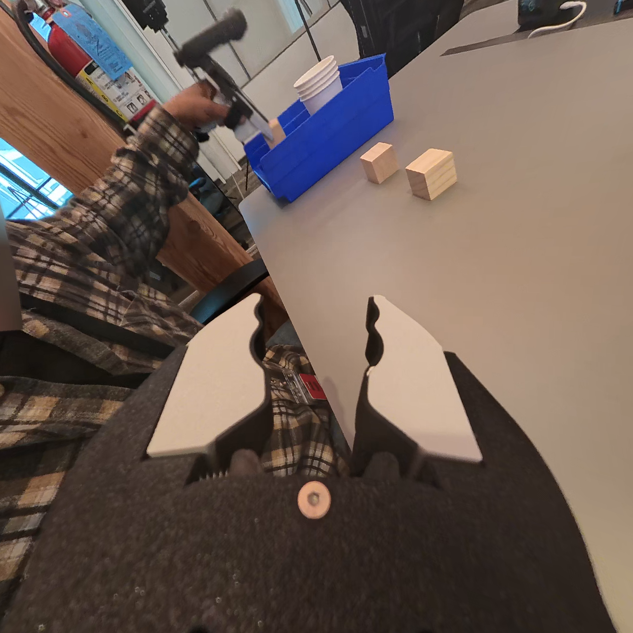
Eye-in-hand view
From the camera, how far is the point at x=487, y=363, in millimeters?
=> 198 millimeters
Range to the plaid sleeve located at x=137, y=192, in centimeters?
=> 45.6 centimeters
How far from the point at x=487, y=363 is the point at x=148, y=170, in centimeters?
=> 57.9 centimeters
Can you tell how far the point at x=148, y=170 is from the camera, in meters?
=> 0.467 meters
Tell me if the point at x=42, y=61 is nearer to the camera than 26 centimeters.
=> nope
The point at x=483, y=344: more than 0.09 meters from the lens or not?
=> yep
